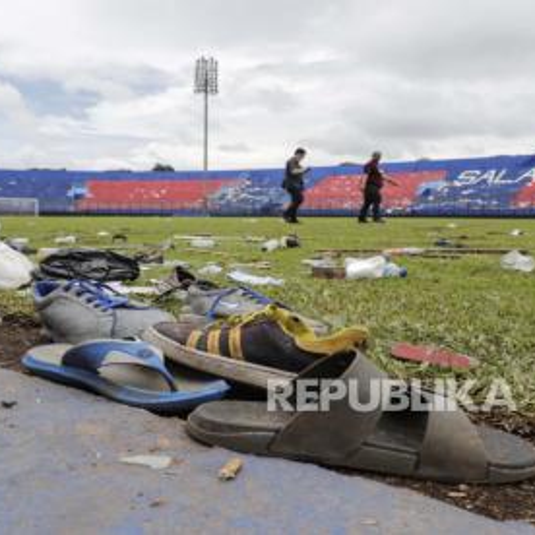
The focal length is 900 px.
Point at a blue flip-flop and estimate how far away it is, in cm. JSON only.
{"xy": [123, 375], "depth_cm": 89.3}
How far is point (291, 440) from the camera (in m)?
0.762
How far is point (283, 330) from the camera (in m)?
0.861
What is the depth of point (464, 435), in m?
0.745
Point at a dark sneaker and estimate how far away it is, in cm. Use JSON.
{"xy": [251, 344], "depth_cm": 86.5}
